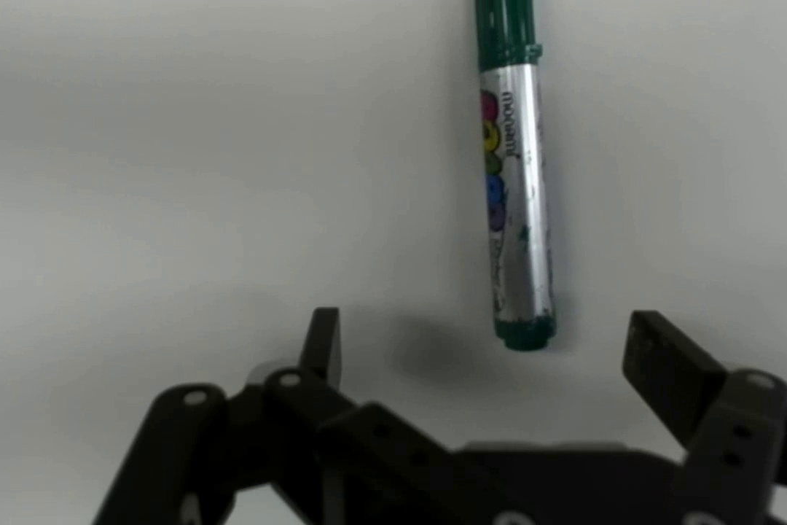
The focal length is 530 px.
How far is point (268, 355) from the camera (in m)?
0.20
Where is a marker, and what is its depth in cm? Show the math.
Pixel: (508, 48)
Endpoints: (486, 176), (543, 173)
Span in pixels = sqrt((543 - 486)^2 + (176 - 173)^2) = 57 px
Actual span: about 1.7 cm
Distance = focal length * actual span / span in pixels = 530 * 1.7 / 57 = 15.8 cm
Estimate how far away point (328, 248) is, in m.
0.18
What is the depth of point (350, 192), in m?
0.18
